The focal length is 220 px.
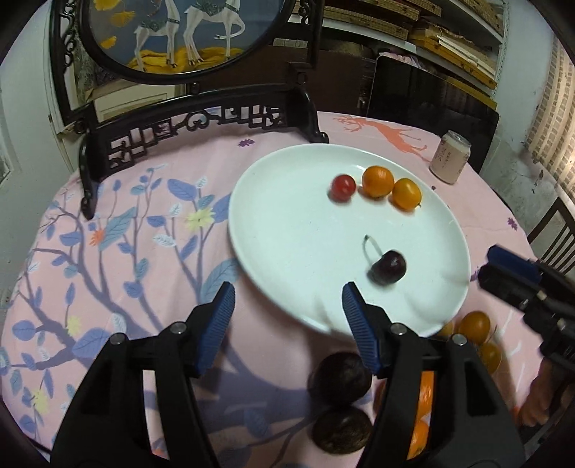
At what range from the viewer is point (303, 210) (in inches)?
9.12

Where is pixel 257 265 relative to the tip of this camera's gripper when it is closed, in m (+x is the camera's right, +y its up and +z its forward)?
(-0.021, 0.008, 0.027)

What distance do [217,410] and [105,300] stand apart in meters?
0.14

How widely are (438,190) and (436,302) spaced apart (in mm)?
233

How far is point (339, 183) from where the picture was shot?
0.771 ft

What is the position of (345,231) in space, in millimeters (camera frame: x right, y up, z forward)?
(59, -3, 219)

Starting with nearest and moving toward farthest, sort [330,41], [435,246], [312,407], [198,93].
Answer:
[312,407]
[435,246]
[198,93]
[330,41]

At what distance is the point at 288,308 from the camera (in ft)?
0.42

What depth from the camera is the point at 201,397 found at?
110mm

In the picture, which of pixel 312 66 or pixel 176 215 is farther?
pixel 312 66

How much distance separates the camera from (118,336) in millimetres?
59

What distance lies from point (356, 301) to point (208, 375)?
0.11m

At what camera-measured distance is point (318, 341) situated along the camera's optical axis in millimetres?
149

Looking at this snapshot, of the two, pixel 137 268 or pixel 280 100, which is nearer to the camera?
pixel 137 268

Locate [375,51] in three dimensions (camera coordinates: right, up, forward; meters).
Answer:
(0.465, 0.930, 0.814)

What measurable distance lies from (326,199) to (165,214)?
18.1cm

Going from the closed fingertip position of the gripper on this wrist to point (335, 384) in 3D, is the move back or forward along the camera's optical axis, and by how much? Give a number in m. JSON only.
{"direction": "back", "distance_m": 0.019}

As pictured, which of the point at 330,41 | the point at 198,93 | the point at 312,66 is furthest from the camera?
the point at 330,41

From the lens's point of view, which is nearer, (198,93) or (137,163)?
(198,93)

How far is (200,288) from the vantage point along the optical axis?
6.57 inches

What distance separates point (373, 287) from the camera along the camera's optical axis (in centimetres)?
17.8

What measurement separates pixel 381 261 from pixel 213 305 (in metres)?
0.14

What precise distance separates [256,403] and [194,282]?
0.11 meters

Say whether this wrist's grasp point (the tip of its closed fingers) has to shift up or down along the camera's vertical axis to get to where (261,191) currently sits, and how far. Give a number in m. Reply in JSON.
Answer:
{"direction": "up", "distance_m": 0.073}

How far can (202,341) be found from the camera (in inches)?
2.69

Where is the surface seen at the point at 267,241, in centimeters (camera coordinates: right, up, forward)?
(-1.8, -1.2, 19.6)

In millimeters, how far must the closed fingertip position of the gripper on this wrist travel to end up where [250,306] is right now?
49
